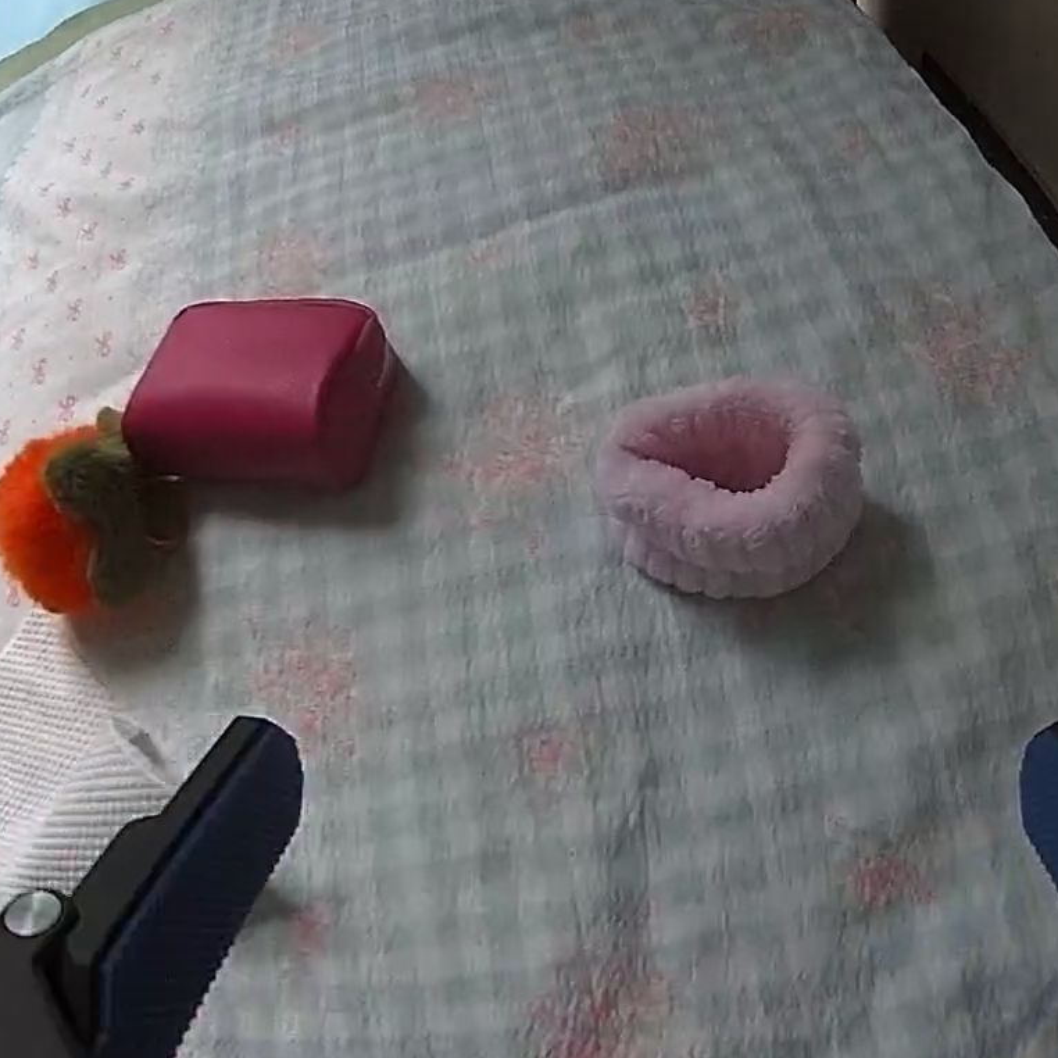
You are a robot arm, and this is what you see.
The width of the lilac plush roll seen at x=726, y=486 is 7.5 cm.
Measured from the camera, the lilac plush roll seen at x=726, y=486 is 24.7 cm away.
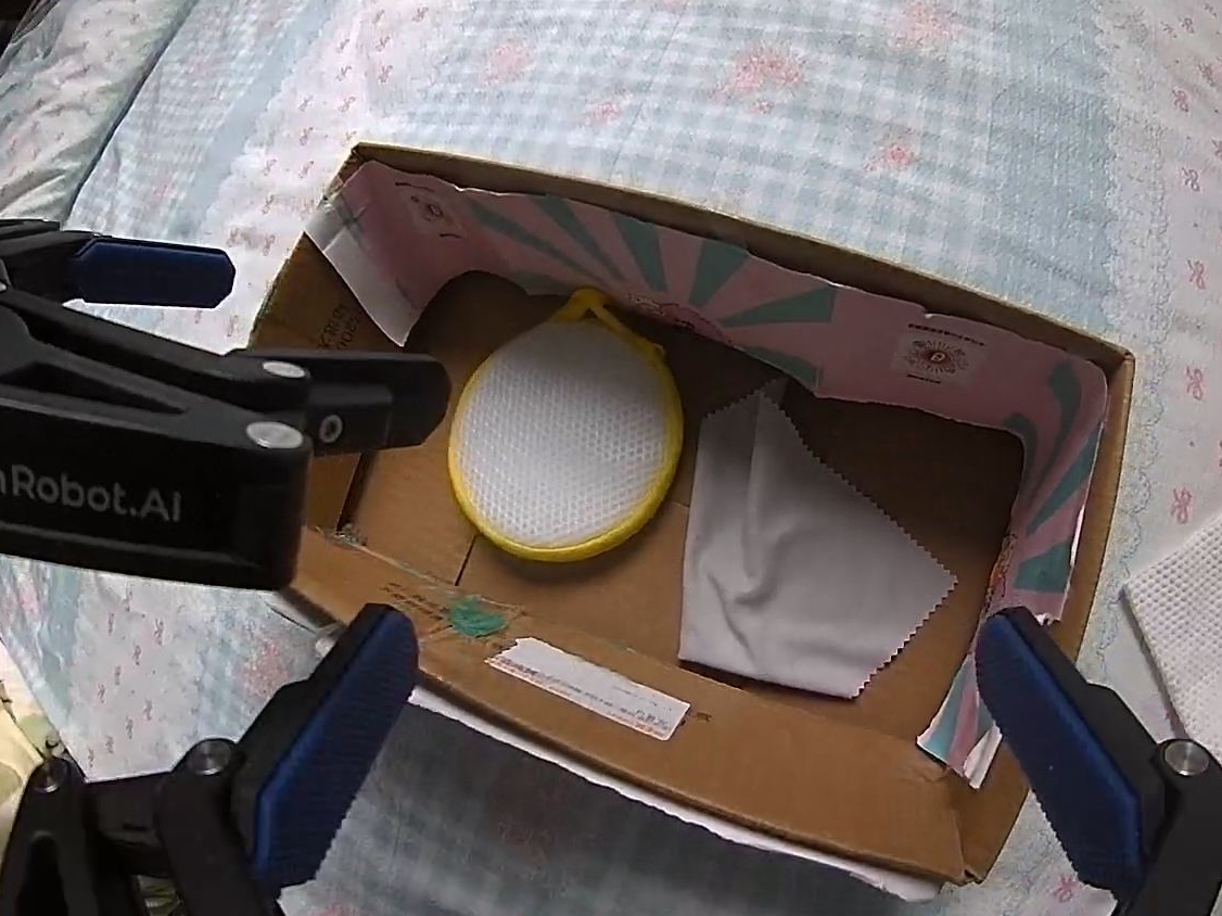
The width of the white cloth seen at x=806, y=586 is 10.9 cm.
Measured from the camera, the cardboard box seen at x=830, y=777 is 19.1 cm away.
